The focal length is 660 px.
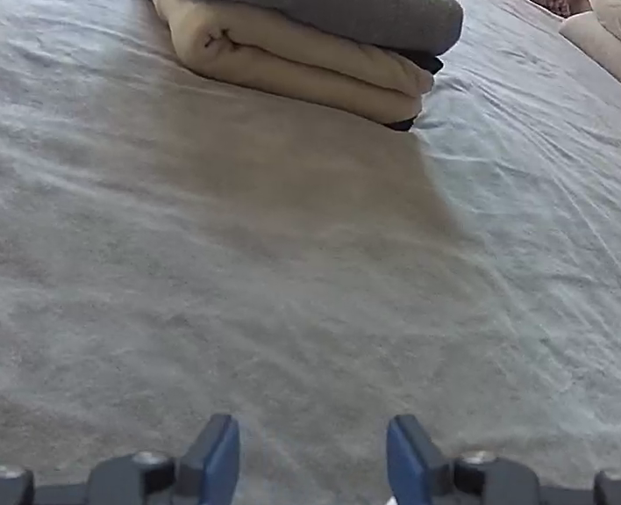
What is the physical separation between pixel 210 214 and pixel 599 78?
115.5 cm

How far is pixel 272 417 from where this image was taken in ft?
0.716

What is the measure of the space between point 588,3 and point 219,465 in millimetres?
2432

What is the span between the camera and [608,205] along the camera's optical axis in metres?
0.570

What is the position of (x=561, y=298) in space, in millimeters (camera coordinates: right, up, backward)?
(153, -27, -380)

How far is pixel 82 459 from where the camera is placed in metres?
0.173

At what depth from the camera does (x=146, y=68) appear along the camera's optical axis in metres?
0.380

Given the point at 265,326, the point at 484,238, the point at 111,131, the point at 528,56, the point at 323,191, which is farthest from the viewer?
the point at 528,56

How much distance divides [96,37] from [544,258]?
0.322m

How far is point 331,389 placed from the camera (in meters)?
0.241

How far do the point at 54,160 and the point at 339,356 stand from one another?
0.150 meters

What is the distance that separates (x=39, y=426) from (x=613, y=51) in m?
1.496

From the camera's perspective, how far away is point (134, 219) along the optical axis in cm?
26.8

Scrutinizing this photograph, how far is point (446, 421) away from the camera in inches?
9.94

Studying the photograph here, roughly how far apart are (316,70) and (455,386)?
253 mm

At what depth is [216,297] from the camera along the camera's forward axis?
0.253 meters

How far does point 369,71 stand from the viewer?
446 millimetres

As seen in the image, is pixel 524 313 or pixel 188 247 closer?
pixel 188 247

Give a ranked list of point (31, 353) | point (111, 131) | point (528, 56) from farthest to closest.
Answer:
point (528, 56) > point (111, 131) > point (31, 353)

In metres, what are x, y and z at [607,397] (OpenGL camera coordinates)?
(0.156, -0.075, -0.315)

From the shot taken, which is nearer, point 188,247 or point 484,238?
point 188,247

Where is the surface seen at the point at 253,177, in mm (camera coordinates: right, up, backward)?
(-29, 38, -335)
